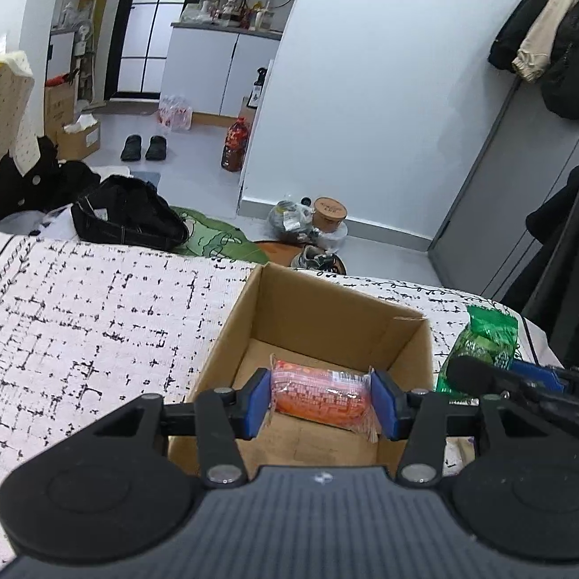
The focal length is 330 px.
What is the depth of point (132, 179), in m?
0.908
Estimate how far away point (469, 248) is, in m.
1.299
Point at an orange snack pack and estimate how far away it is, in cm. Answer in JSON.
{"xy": [319, 394], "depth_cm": 14.0}
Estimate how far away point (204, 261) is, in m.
0.399
